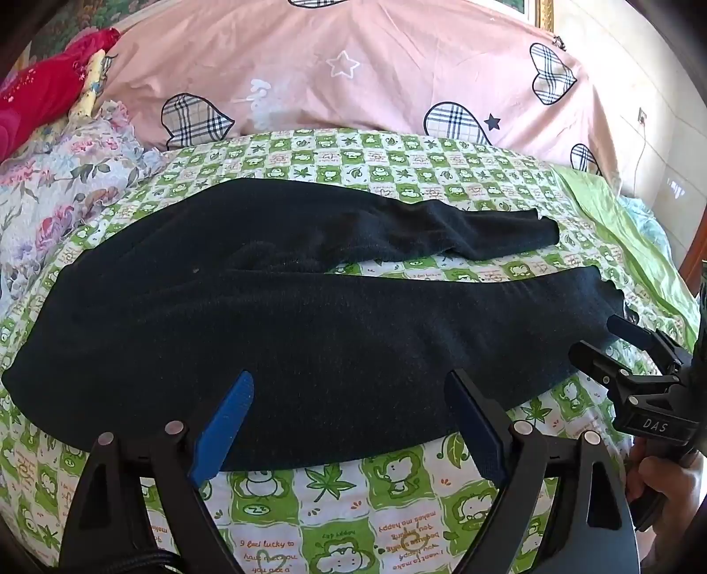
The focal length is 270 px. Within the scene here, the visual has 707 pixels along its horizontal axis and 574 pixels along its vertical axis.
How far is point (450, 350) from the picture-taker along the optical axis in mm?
193

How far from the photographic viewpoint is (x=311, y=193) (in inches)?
11.77

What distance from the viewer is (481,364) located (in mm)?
184

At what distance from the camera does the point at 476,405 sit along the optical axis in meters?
0.081

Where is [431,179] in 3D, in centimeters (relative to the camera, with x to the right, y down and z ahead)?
(13.8, -19.2, 40.5)

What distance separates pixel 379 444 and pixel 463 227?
27.2cm

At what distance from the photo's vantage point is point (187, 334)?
0.177 metres

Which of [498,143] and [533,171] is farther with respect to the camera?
[498,143]

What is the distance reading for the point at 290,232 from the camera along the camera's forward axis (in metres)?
0.280

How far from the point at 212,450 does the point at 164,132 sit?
64.3cm

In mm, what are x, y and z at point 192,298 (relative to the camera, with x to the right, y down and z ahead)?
(-128, 2, 199)

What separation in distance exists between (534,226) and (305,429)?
36.0cm

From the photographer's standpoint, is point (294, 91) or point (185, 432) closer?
point (185, 432)

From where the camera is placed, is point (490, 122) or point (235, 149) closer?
point (235, 149)

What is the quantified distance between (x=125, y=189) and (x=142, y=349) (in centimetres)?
38.2

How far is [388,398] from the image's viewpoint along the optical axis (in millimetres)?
164

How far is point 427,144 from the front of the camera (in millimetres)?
451

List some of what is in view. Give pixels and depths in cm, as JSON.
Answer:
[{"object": "pants", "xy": [274, 318], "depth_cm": 19.5}, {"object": "bed", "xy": [335, 499], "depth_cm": 12.2}]
